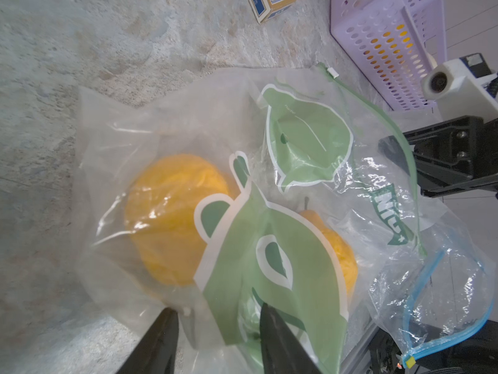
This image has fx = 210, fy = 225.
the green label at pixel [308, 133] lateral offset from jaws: 7.7 cm right
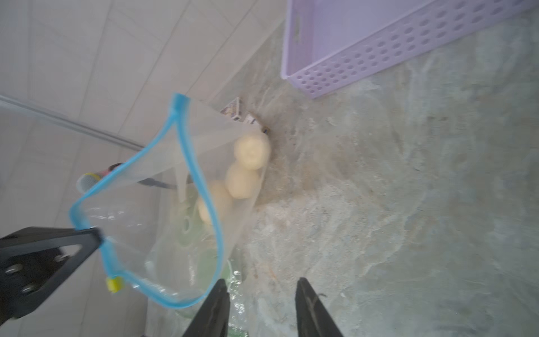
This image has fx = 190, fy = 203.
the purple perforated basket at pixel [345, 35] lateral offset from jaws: 15.4 cm right
